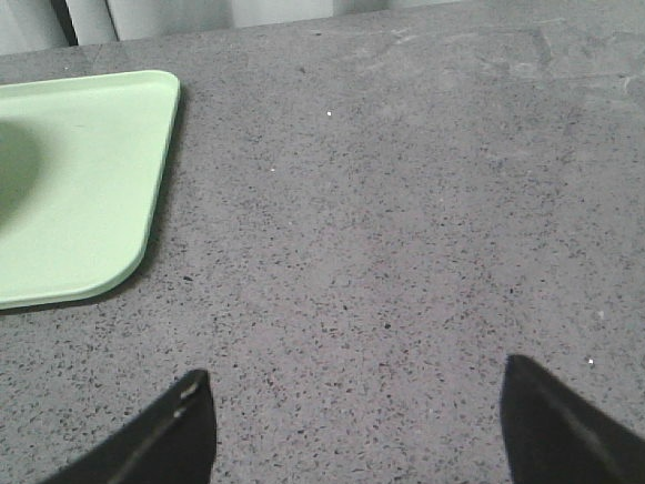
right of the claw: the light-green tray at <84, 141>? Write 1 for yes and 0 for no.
0
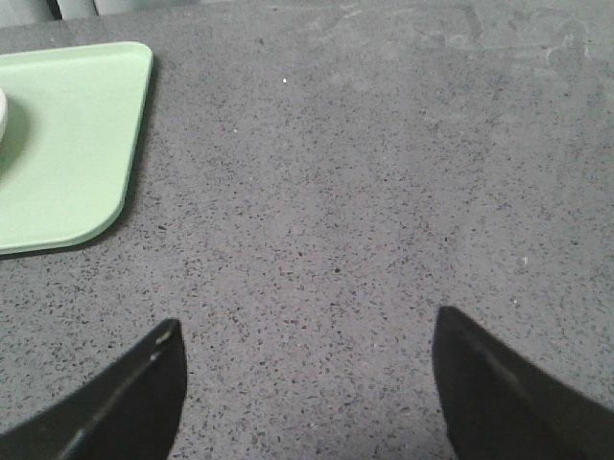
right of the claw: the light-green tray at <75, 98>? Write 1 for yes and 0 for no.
0
